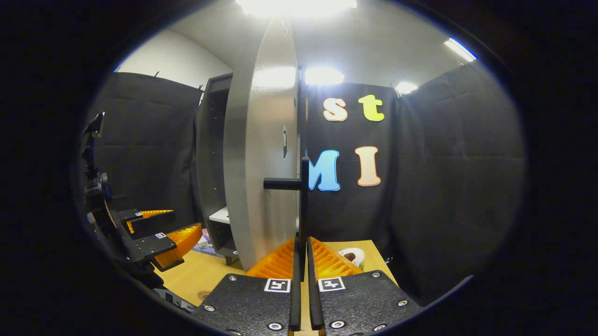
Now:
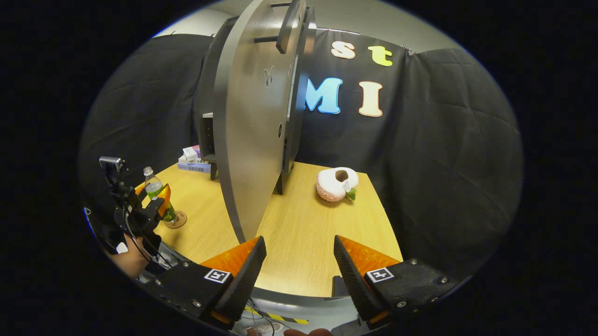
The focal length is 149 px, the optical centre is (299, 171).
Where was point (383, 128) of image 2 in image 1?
[383, 194]
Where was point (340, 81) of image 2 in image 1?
[336, 153]
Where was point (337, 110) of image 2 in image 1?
[337, 186]
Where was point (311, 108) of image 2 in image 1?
[311, 187]
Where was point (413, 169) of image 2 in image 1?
[415, 226]
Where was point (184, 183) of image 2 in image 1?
[201, 266]
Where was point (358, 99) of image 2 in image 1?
[355, 169]
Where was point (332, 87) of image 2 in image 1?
[330, 160]
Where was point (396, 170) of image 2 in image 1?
[399, 229]
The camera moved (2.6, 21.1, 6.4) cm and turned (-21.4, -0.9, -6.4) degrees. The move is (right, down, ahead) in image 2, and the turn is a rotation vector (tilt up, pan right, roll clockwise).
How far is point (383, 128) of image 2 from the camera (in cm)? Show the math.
Match in image 1: (383, 194)
Lens distortion: too large to triangulate
Depth by eye: about 80.5 cm
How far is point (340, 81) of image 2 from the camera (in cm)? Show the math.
Match in image 1: (336, 153)
Lens distortion: too large to triangulate
Depth by eye: about 74.5 cm
